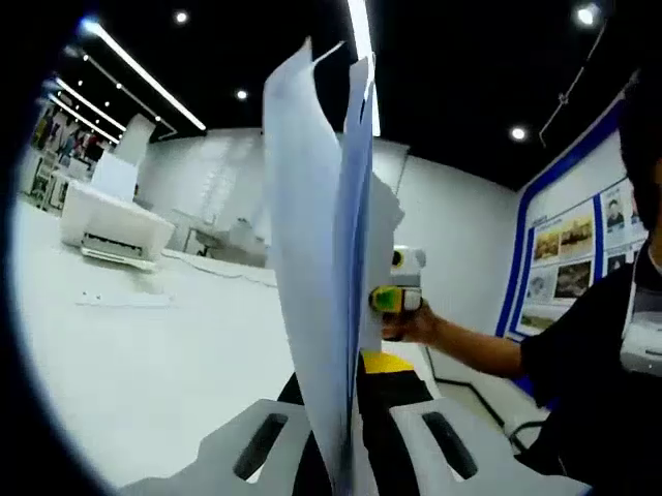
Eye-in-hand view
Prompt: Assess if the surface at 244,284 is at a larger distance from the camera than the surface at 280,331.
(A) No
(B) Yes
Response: (B) Yes

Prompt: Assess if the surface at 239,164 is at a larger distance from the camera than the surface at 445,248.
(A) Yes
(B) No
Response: (A) Yes

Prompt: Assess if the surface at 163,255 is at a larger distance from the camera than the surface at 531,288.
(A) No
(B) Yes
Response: (A) No

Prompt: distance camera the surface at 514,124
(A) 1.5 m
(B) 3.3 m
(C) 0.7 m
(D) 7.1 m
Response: (A) 1.5 m

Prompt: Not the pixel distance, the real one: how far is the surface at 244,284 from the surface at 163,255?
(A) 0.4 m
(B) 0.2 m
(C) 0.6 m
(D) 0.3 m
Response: (A) 0.4 m

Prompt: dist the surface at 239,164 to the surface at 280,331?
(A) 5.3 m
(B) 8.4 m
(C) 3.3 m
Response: (C) 3.3 m

